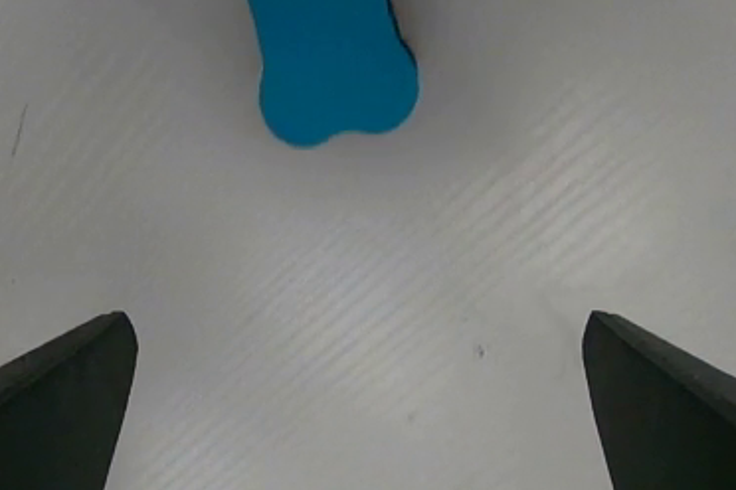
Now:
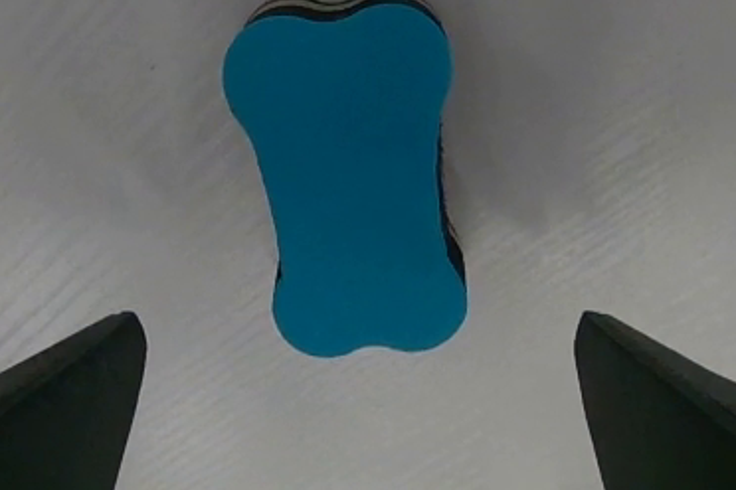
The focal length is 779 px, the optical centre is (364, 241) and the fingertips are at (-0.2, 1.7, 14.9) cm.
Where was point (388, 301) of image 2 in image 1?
[354, 86]
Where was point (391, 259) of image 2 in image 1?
[352, 46]
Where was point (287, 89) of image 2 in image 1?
out of view
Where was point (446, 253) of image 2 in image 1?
[395, 37]
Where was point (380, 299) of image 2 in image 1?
[347, 85]
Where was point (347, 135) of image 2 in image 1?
out of view
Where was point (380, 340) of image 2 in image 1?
[351, 125]
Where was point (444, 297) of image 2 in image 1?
[398, 78]
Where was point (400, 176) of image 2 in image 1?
out of view
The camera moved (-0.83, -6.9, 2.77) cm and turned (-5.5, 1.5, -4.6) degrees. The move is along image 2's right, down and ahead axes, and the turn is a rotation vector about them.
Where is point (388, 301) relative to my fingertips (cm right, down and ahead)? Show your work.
In image 1: (354, 86)
Lens distortion: small
Corrected for the turn = (354, 86) rotated by (5.5, -1.5, 4.6) degrees = (349, 5)
Shift in y = 5 - 301 = -296 px
Pixels from centre = 5 - 241 = -236 px
Depth = (focal length * move down - pixels from centre * move ahead) / shift = (779 * (-6.9) - (-236) * 2.77) / (-296) = (-5375.1 - (-653.72)) / (-296) = -4721.38 / (-296) = 16.0 cm
Right of the camera = (x - centre x) * depth / focal length = (388 - 364) * 16.0 / 779 = 0.5 cm
Down from the camera = (y - centre y) * depth / focal length = (301 - 241) * 16.0 / 779 = 1.2 cm
From the fingertips = (right, down, depth) - fingertips = (0.5, 1.2, 16.0) - (-0.2, 1.7, 14.9) = (0.7, -0.5, 1.1) cm
Would closing now pinch that exact spot? maybe
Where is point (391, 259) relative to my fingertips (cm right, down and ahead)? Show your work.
In image 1: (352, 46)
Lens distortion: small
Corrected for the turn = (352, 46) rotated by (5.5, -1.5, 4.6) degrees = (350, -37)
Shift in y = -37 - 259 = -296 px
Pixels from centre = -37 - 241 = -278 px
Depth = (focal length * move down - pixels from centre * move ahead) / shift = (779 * (-6.9) - (-278) * 2.77) / (-296) = (-5375.1 - (-770.06)) / (-296) = -4605.04 / (-296) = 15.6 cm
Right of the camera = (x - centre x) * depth / focal length = (391 - 364) * 15.6 / 779 = 0.5 cm
Down from the camera = (y - centre y) * depth / focal length = (259 - 241) * 15.6 / 779 = 0.4 cm
From the fingertips = (right, down, depth) - fingertips = (0.5, 0.4, 15.6) - (-0.2, 1.7, 14.9) = (0.7, -1.3, 0.7) cm
Would closing now pinch that exact spot? maybe
